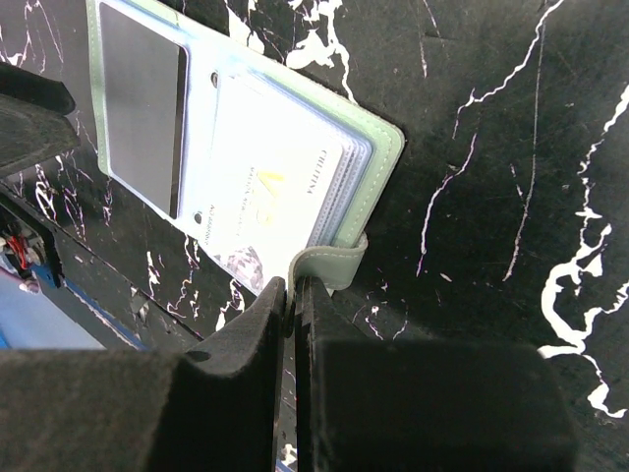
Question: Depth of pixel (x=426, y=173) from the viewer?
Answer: 12.4 centimeters.

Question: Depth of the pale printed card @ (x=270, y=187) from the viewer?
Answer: 14.9 centimeters.

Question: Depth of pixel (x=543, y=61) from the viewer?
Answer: 9.5 centimeters.

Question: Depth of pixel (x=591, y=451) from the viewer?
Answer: 13.2 centimeters.

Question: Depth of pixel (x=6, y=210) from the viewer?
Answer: 36.2 centimeters.

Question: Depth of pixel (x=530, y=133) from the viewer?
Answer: 10.3 centimeters.

